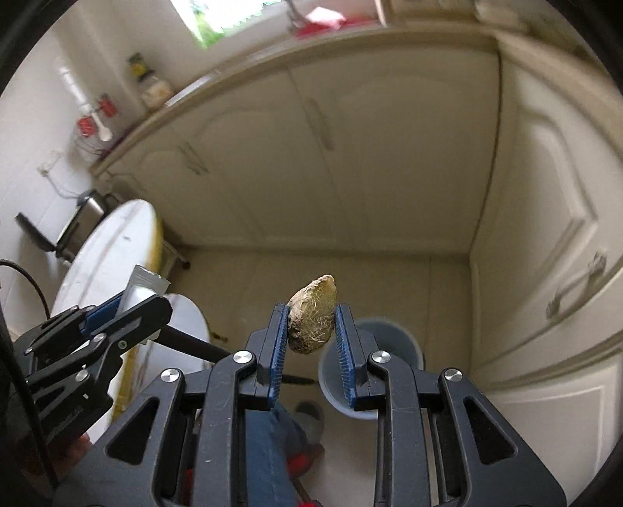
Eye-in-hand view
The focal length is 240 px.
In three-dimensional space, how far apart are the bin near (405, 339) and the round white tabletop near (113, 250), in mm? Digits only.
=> 646
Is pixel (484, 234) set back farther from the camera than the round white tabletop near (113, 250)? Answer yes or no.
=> yes
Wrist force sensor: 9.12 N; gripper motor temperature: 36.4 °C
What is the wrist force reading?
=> 9.12 N
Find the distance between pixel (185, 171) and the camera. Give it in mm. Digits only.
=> 754
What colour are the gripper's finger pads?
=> Blue
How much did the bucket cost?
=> Can't tell from the photo
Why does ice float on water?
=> Ice is less dense than liquid water because its molecules spread out as it freezes.
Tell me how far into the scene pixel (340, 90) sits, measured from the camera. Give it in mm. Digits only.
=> 417
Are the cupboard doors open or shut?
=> Shut
